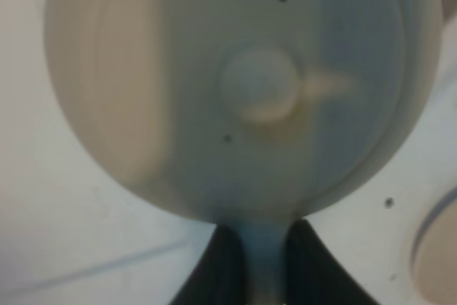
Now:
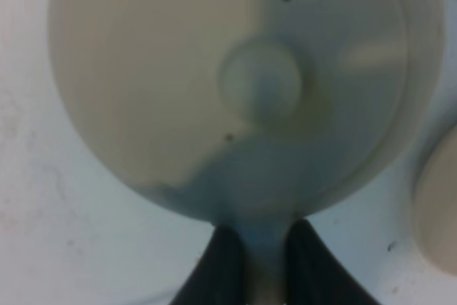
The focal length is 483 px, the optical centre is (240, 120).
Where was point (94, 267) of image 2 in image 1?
hidden
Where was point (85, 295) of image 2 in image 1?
hidden
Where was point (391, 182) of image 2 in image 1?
[404, 231]
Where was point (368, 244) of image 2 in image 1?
[378, 272]
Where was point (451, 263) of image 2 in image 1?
[427, 292]
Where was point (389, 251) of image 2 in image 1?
[389, 279]
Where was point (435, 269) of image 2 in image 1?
[414, 296]
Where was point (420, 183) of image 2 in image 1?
[421, 234]
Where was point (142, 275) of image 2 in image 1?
hidden
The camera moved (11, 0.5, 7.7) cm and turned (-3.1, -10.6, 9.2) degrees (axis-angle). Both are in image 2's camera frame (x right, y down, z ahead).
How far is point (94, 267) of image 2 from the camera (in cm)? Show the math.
Same point in image 1: hidden, so can't triangulate
Depth by eye ≈ 21.9 cm
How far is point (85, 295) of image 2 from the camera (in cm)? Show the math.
Same point in image 1: hidden, so can't triangulate
Depth by eye ≈ 22.4 cm
